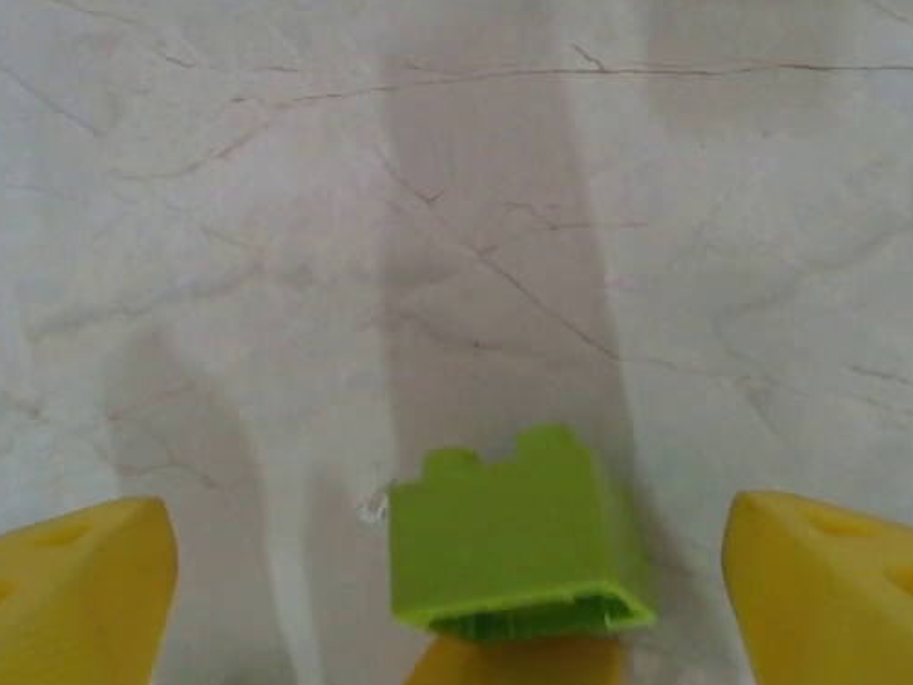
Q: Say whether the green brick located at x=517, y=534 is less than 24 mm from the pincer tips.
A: Yes
